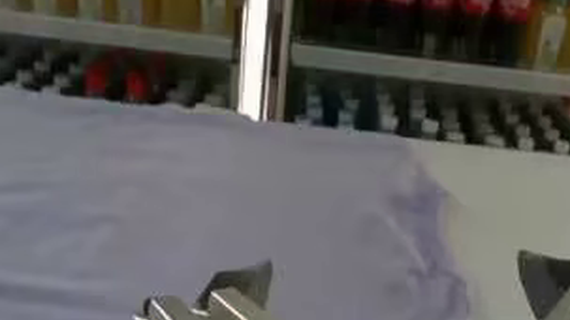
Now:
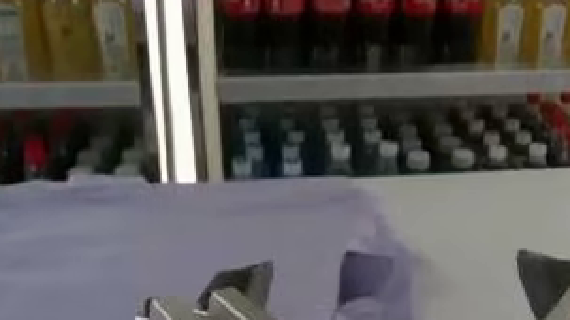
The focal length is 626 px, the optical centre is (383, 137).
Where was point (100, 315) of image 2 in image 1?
[219, 190]
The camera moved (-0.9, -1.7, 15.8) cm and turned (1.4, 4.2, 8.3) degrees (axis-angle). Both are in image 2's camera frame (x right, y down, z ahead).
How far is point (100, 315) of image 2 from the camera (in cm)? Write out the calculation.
Same point in image 1: (219, 190)
Lens distortion: small
Without the rotation = (219, 190) rotated by (-1.4, -4.2, -8.3) degrees = (179, 234)
Parallax in y = 234 - 315 = -81 px
Pixels from centre = 234 - 137 = 97 px
Depth = (focal length * move down - pixels from centre * move ahead) / parallax = (626 * (-1.7) - 97 * 15.8) / (-81) = (-1064.2 - 1532.6) / (-81) = -2596.8 / (-81) = 32.1 cm
